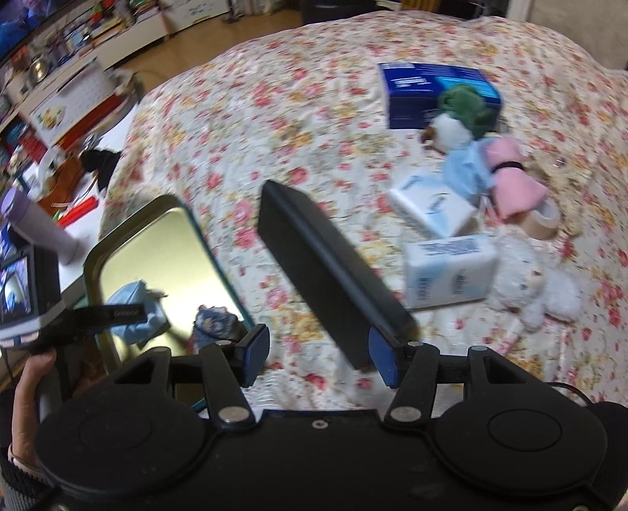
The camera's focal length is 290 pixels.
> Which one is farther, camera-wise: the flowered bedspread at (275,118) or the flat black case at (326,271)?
the flowered bedspread
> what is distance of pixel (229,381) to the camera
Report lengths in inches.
about 2.7 in
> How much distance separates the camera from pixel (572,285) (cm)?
about 18.7 cm
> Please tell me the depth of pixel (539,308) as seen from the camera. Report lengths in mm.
about 189 mm
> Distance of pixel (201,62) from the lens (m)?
about 1.347 m
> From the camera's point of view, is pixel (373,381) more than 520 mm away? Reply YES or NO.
NO
